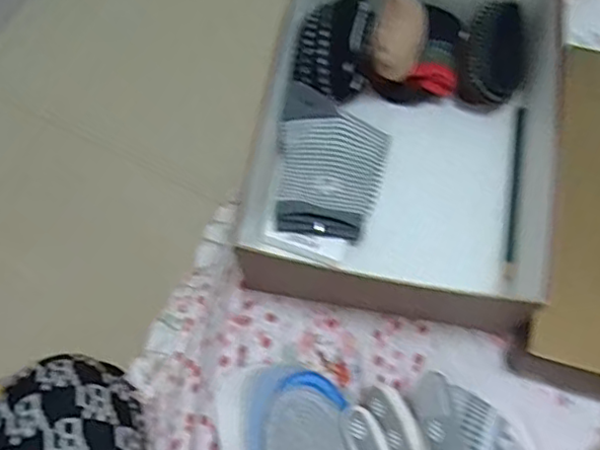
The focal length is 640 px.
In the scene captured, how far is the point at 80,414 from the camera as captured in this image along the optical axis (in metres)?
0.468

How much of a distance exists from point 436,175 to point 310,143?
0.374 ft

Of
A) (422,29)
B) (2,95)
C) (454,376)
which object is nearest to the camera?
(454,376)

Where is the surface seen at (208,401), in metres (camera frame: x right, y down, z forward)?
(-0.068, 0.132, 0.480)

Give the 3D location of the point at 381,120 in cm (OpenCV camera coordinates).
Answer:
(7.3, -9.4, 56.5)

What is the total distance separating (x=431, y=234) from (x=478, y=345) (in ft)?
0.323

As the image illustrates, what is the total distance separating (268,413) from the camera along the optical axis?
46.3 cm

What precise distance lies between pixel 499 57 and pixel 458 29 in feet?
0.150

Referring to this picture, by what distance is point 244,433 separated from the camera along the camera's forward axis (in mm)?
462

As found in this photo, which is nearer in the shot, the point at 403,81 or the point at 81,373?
the point at 81,373

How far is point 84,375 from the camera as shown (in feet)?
1.640

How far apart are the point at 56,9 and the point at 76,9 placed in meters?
0.044

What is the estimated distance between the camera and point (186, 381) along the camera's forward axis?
20.21 inches

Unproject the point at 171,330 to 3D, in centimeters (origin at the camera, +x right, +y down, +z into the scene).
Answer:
(-11.5, 9.5, 58.0)

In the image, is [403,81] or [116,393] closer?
[116,393]

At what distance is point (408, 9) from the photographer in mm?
552

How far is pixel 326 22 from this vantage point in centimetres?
54.8

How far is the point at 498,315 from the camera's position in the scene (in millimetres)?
502

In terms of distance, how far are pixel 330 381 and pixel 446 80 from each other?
0.915 ft

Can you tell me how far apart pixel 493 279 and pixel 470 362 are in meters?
0.070

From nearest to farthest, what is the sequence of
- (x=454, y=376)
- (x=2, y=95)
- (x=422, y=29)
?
(x=454, y=376), (x=422, y=29), (x=2, y=95)

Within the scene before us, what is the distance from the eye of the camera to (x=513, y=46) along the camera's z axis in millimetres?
575

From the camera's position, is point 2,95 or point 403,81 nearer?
point 403,81
